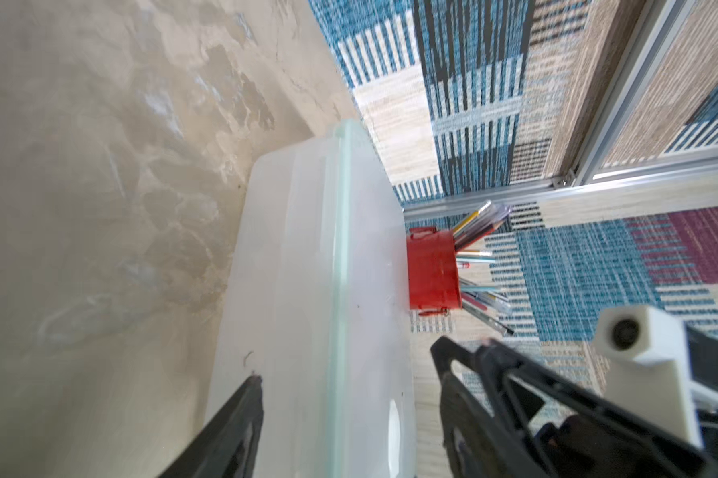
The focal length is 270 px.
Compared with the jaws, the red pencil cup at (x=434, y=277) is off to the right.
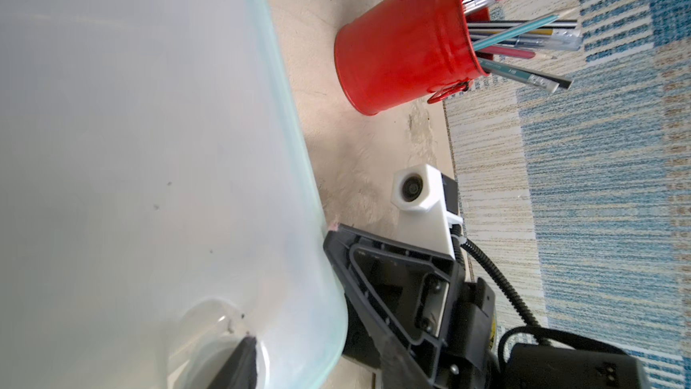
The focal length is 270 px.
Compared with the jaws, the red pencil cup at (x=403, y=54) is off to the right.
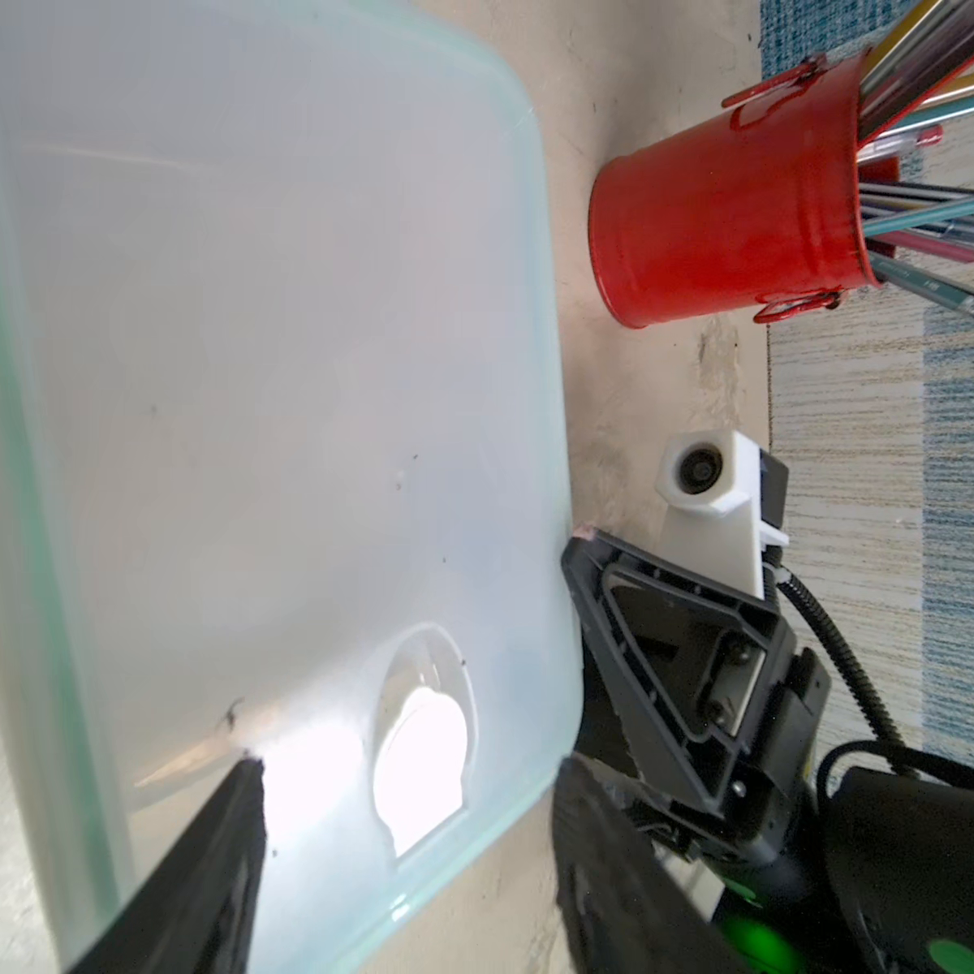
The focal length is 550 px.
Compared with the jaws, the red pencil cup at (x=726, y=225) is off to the right.
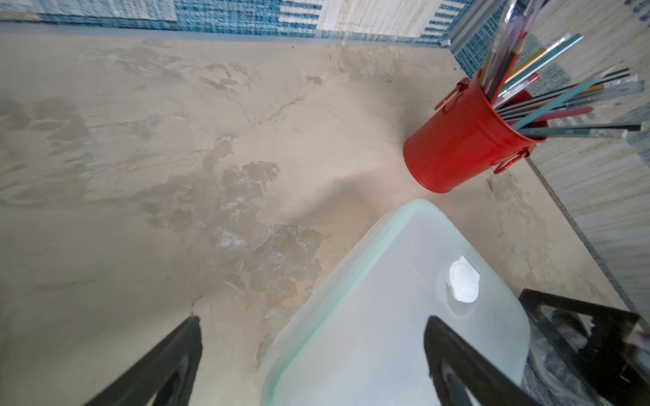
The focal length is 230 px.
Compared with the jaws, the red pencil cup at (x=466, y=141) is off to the right.
